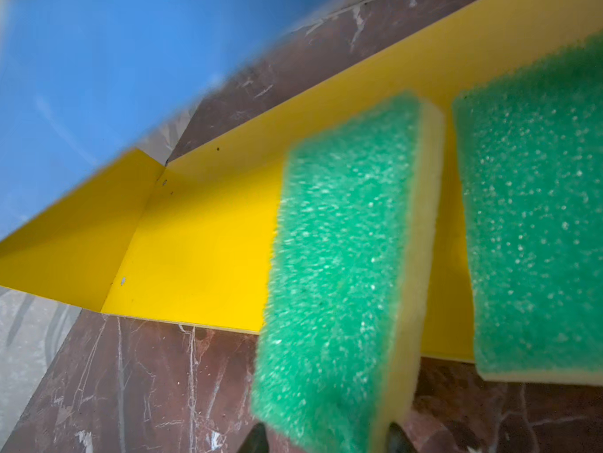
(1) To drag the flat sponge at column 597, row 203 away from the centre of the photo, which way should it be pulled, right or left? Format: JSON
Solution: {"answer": "right"}
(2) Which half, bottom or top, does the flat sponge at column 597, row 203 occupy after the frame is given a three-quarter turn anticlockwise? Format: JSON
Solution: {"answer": "bottom"}
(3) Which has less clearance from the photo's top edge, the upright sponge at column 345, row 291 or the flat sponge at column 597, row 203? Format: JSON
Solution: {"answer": "the flat sponge"}
